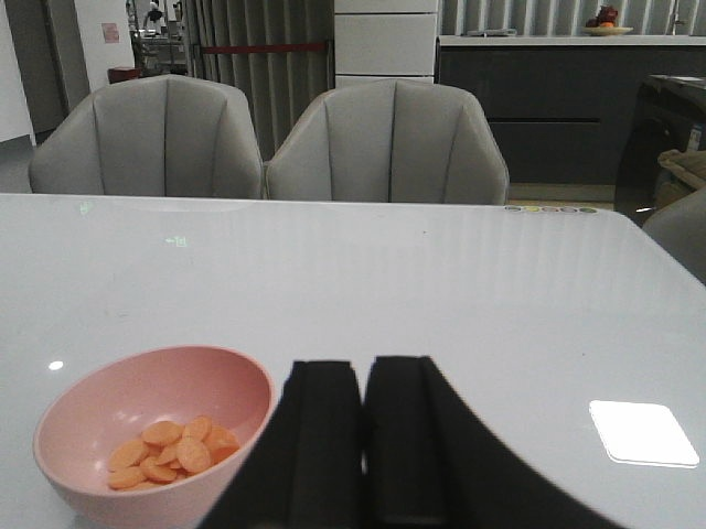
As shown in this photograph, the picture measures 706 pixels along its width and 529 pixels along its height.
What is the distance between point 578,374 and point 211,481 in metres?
0.305

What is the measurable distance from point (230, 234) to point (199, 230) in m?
0.050

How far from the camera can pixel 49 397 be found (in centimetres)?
42.4

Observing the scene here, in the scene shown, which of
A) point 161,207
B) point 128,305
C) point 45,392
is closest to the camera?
point 45,392

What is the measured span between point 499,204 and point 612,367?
579 mm

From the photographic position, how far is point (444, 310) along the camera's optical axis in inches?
21.43

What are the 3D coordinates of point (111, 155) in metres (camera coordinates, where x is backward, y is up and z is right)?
(-1.167, 0.208, -0.526)

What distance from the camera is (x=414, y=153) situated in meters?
1.119

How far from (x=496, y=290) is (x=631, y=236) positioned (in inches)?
10.48

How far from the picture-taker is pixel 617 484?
0.338 m

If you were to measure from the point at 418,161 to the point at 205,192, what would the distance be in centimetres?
46.0

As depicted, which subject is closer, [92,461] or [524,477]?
[524,477]

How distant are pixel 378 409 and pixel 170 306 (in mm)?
503

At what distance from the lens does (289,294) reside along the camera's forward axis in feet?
1.899

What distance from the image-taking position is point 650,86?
1.940m

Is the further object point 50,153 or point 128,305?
point 50,153

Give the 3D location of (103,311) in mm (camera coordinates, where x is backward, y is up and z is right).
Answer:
(-552, -59, -258)

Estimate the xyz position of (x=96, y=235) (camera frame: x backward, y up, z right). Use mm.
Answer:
(-751, 24, -360)

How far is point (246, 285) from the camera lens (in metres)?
0.600

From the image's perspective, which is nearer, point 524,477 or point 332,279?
point 524,477

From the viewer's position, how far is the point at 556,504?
0.068 m

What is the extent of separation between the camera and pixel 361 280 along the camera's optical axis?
61.1cm

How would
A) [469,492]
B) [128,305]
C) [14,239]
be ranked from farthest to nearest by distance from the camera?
[14,239], [128,305], [469,492]
